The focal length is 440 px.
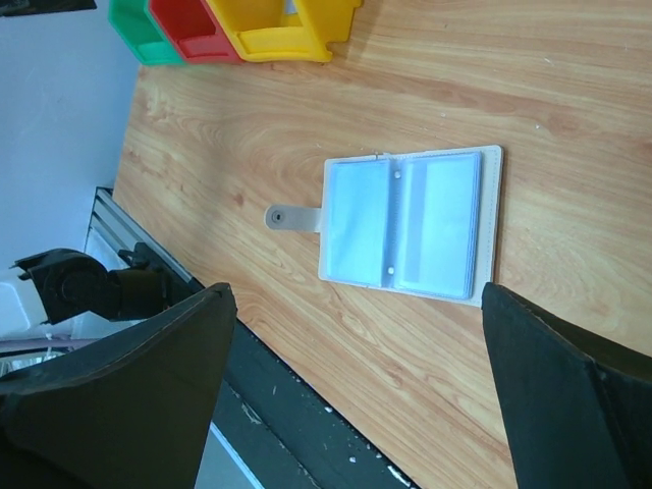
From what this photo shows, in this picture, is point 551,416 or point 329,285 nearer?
point 551,416

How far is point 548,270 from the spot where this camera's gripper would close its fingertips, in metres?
0.16

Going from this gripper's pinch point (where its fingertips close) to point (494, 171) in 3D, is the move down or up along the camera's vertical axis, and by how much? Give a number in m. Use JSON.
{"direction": "up", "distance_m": 0.064}

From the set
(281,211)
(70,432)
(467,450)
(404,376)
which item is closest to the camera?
(70,432)

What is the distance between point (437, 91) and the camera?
0.31 m

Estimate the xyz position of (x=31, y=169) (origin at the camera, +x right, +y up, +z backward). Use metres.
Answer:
(-0.453, 0.116, -0.701)

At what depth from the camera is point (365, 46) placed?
0.36 meters

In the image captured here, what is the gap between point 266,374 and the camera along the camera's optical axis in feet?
1.41

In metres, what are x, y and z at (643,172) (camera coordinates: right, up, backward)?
(0.167, 0.038, -0.217)

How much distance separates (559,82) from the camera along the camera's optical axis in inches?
9.79

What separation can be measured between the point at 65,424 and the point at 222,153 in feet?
1.52

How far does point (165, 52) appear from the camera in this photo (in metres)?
0.53

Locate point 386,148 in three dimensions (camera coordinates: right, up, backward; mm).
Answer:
(48, 75, -339)

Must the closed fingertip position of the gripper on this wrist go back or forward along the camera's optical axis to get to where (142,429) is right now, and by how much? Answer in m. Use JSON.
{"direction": "back", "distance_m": 0.060}

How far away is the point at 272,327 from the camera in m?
0.43

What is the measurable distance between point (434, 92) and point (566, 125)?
3.90 inches

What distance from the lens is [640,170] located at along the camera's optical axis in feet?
0.71

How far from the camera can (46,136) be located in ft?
2.28

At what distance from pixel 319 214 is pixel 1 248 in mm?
605

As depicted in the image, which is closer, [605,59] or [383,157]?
[605,59]

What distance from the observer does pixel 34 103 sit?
66.8 cm

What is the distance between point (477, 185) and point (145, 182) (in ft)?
1.70

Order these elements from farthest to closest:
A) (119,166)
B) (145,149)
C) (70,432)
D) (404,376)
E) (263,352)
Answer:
(119,166), (145,149), (263,352), (404,376), (70,432)

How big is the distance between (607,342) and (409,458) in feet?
0.86

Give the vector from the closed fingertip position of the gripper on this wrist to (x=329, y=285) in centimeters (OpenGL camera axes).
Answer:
(-0.1, -1.8, -22.8)

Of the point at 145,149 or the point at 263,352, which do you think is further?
the point at 145,149

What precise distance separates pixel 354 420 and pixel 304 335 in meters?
0.09
